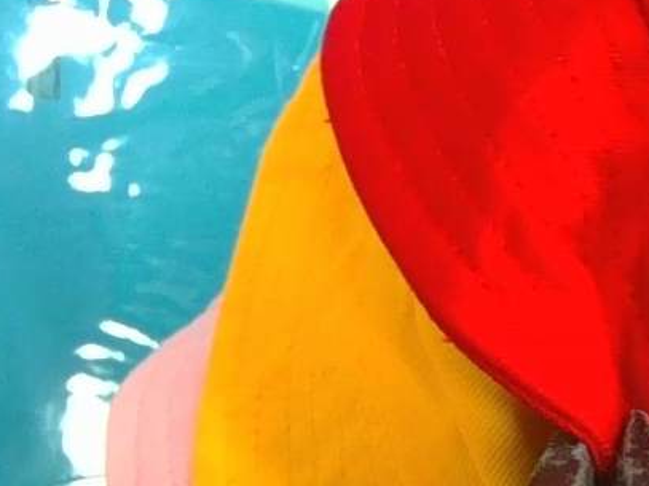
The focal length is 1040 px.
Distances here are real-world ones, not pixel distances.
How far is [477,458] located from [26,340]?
0.372 metres

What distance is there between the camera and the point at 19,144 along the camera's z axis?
484 mm

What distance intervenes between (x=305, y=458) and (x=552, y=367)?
4.3 centimetres

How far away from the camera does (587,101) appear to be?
0.458 ft

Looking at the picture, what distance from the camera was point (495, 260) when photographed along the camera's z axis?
13.2 cm

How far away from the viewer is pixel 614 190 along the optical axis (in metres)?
0.139

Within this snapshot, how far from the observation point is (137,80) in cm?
51.1

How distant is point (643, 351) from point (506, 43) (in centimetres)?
4.6

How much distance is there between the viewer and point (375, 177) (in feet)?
0.453

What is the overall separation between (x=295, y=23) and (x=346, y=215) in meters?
0.418

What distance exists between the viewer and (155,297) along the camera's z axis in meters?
0.513

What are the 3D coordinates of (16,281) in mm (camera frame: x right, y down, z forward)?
(-123, 17, 481)

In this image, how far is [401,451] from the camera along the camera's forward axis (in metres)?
0.146

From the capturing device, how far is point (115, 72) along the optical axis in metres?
0.506

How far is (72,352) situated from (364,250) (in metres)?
0.361

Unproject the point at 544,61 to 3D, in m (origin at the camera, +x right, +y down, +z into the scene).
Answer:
(0.030, -0.025, 0.141)

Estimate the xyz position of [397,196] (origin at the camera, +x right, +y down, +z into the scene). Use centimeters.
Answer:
(1.0, -0.6, 13.6)
